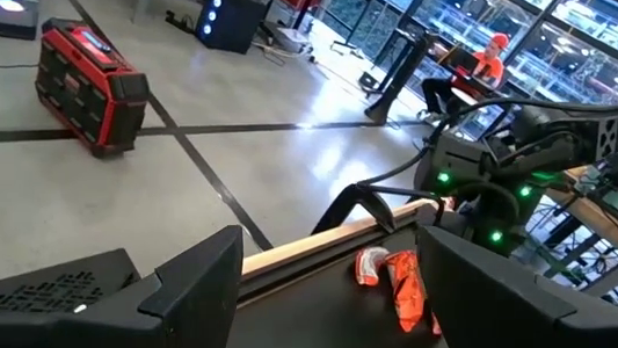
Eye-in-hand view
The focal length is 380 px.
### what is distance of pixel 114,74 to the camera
1402 mm

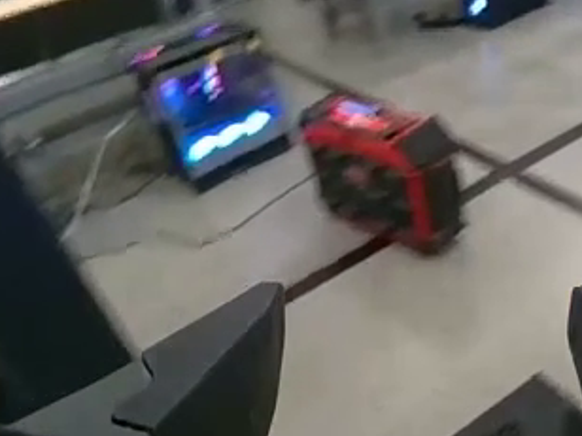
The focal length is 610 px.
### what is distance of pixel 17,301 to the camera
1121 mm

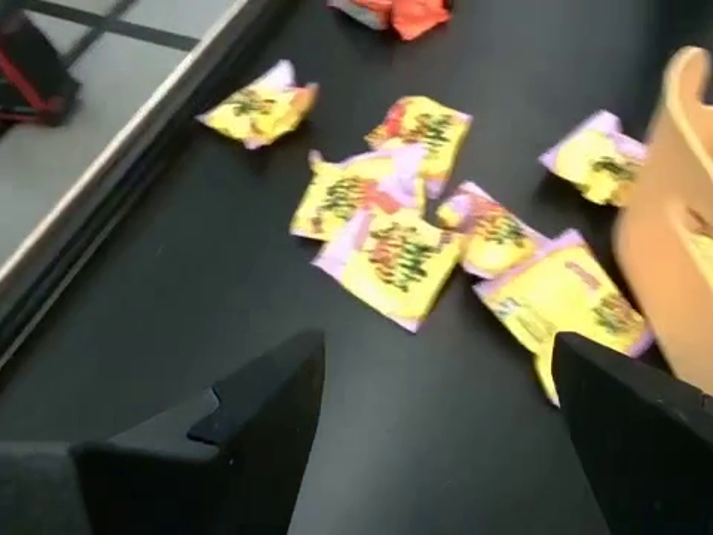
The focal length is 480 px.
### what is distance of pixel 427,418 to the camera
256 mm

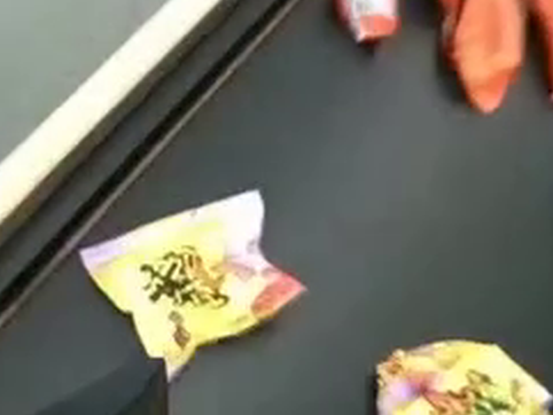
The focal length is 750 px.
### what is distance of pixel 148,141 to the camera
338 mm

